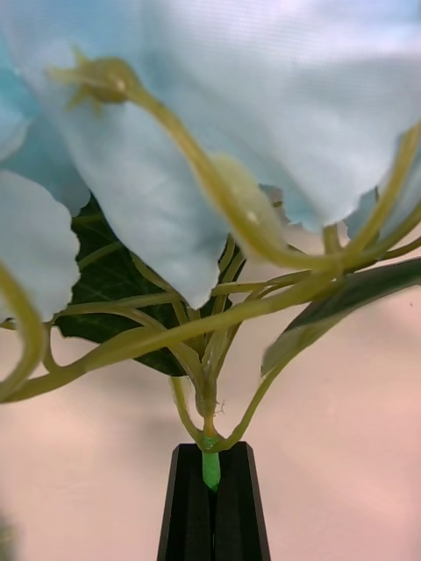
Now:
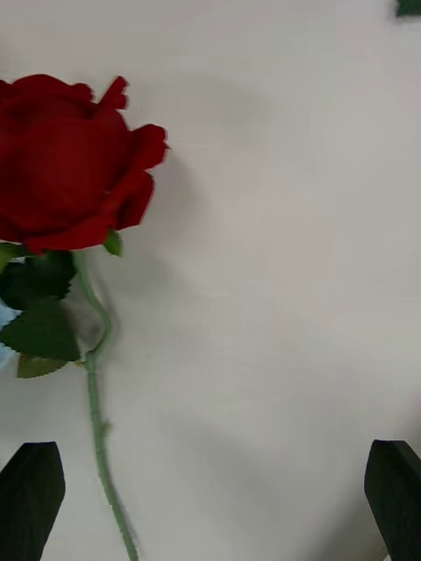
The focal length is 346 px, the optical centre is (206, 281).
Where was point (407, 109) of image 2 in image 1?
out of view
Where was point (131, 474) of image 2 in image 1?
out of view
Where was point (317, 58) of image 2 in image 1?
out of view
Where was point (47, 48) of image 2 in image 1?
out of view
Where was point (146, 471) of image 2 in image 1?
out of view
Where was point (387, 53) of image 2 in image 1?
out of view
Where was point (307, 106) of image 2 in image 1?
out of view
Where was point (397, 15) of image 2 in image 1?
out of view
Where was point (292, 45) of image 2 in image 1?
out of view
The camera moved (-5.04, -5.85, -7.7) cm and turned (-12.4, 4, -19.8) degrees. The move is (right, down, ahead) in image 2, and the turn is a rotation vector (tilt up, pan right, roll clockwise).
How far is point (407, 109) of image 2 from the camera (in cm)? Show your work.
In image 1: out of view, so can't triangulate
Estimated depth ≈ 15.9 cm
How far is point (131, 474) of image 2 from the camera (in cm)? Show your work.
In image 1: out of view, so can't triangulate
Estimated depth ≈ 23.6 cm
